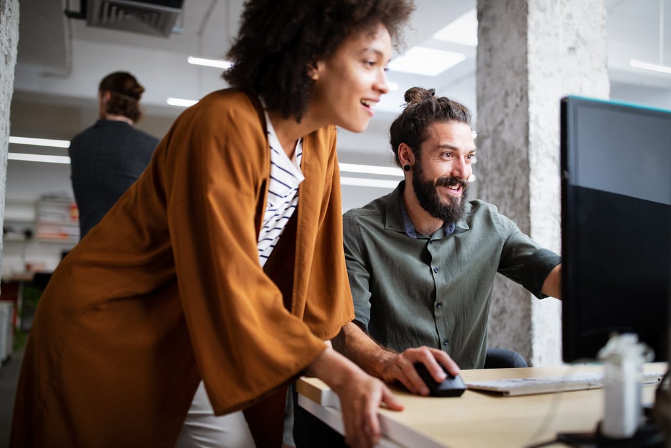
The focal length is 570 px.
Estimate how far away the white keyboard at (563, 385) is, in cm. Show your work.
Edge pixels: (468, 389), (661, 375)
Actual size ~ 31.4 cm
Apparent size = sqrt((661 - 468)**2 + (389 - 375)**2) = 194 px
Depth = focal length * actual size / apparent size = 570 * 31.4 / 194 = 92.3 cm
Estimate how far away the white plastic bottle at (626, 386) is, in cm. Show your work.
Edge pixels: (623, 333), (622, 438)
Actual size ~ 10.7 cm
Apparent size = sqrt((623 - 622)**2 + (438 - 333)**2) = 105 px
Depth = focal length * actual size / apparent size = 570 * 10.7 / 105 = 58.1 cm
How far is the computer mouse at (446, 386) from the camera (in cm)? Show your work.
Edge pixels: (413, 364), (466, 389)
Actual size ~ 8.6 cm
Apparent size = sqrt((466 - 413)**2 + (389 - 364)**2) = 59 px
Depth = focal length * actual size / apparent size = 570 * 8.6 / 59 = 83.1 cm
